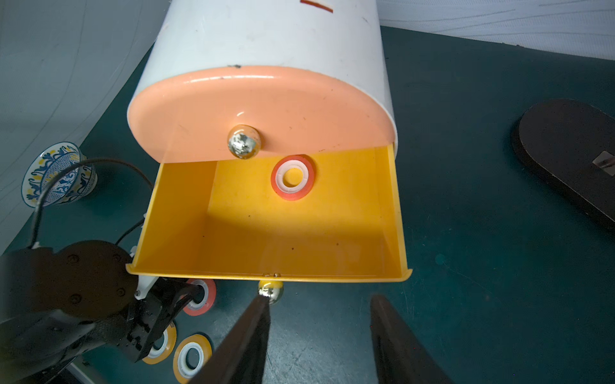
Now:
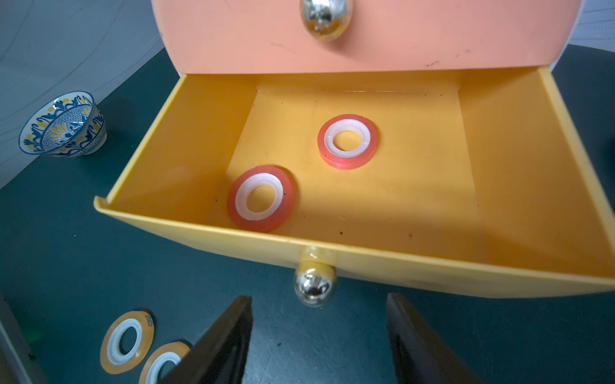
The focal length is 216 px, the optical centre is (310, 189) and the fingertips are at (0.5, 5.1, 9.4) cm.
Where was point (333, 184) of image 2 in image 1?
[285, 212]
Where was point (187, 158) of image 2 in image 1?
[175, 218]
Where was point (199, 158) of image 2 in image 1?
[184, 213]
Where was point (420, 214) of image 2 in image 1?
[343, 229]
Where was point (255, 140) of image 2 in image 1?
[225, 183]
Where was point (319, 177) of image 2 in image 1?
[275, 208]
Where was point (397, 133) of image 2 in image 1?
[328, 166]
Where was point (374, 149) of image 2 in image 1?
[312, 182]
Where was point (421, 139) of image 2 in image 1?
[343, 171]
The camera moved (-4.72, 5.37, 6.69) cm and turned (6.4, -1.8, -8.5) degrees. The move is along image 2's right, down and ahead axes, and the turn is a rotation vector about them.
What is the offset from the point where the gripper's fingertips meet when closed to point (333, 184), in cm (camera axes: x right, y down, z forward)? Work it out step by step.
Match in image 1: (285, 212)
Lens distortion: small
Corrected for the turn = (285, 212) rotated by (-6.4, 1.8, 8.5) degrees = (286, 233)
Shift in y = 233 − 184 = 49 px
Pixels from centre = 233 − 189 = 44 px
Depth = (focal length × move down − pixels from centre × move ahead) / shift = (216 × 5.37 − 44 × 6.69) / 49 = (1159.92 − 294.36) / 49 = 865.56 / 49 = 17.7 cm
Right of the camera = (x − centre x) × depth / focal length = (333 − 310) × 17.7 / 216 = 1.9 cm
Down from the camera = (y − centre y) × depth / focal length = (184 − 189) × 17.7 / 216 = -0.4 cm
From the fingertips = (right, down, depth) − fingertips = (1.9, -0.4, 17.7) − (0.5, 5.1, 9.4) = (1.4, -5.5, 8.3) cm
Would closing now pinch that exact spot? no
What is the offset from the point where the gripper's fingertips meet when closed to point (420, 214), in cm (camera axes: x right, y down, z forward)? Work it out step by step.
Match in image 1: (343, 229)
Lens distortion: small
Corrected for the turn = (343, 229) rotated by (-6.4, 1.8, 8.5) degrees = (343, 260)
Shift in x = 343 − 420 = -77 px
Pixels from centre = 343 − 310 = 33 px
Depth = (focal length × move right − pixels from centre × move ahead) / shift = (216 × (-4.72) − 33 × 6.69) / (-77) = (-1019.52 − 220.77) / (-77) = -1240.29 / (-77) = 16.1 cm
Right of the camera = (x − centre x) × depth / focal length = (420 − 310) × 16.1 / 216 = 8.2 cm
Down from the camera = (y − centre y) × depth / focal length = (214 − 189) × 16.1 / 216 = 1.9 cm
From the fingertips = (right, down, depth) − fingertips = (8.2, 1.9, 16.1) − (0.5, 5.1, 9.4) = (7.7, -3.2, 6.7) cm
Would closing now pinch that exact spot? no
